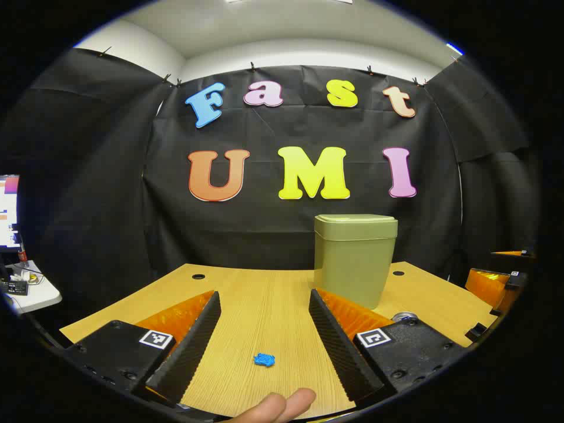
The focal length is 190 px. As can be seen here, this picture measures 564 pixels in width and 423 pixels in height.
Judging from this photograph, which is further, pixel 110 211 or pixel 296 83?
pixel 296 83

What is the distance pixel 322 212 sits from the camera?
83.3 centimetres

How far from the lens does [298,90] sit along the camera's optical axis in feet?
2.839

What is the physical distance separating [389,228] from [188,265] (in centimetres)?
76.4

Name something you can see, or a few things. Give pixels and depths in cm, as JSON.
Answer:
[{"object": "blue crumpled paper", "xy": [264, 359], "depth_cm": 23.2}]

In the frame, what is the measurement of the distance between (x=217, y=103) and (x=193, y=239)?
82.8 cm

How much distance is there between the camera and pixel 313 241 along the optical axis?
817 millimetres

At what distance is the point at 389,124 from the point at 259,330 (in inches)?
46.63

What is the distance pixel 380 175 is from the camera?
0.842 meters

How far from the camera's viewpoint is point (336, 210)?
837 millimetres

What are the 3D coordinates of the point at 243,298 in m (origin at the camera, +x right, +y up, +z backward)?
(-0.108, -0.289, -0.485)

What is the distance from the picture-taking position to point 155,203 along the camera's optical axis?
0.766m

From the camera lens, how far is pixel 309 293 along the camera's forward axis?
53.5cm

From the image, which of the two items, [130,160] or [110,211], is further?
[130,160]

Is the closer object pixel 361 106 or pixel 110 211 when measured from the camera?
pixel 110 211

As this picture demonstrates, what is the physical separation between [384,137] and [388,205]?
16.64 inches

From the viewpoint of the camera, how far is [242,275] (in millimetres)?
669

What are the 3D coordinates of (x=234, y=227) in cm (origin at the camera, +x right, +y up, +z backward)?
(-20.7, -7.6, -79.4)
